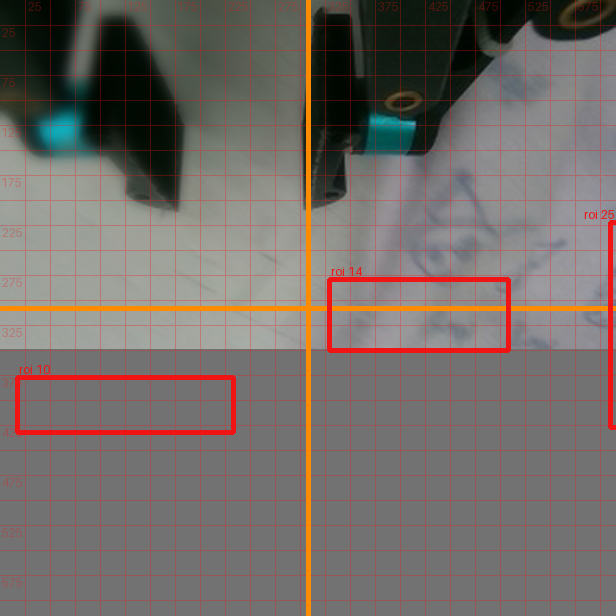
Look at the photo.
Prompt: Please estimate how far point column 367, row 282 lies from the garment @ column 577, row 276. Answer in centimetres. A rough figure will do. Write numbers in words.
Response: Seven centimetres.

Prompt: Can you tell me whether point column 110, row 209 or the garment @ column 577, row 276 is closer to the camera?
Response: Point column 110, row 209.

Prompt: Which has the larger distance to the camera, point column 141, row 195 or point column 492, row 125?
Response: Point column 492, row 125.

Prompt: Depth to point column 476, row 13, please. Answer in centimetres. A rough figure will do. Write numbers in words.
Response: Seven centimetres.

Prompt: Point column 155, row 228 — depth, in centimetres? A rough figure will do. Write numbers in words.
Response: Twelve centimetres.

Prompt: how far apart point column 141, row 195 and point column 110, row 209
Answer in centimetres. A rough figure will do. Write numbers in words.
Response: Four centimetres.

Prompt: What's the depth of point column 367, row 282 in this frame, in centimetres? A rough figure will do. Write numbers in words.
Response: Fourteen centimetres.

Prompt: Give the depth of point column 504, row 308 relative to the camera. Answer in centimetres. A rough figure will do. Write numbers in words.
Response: Sixteen centimetres.

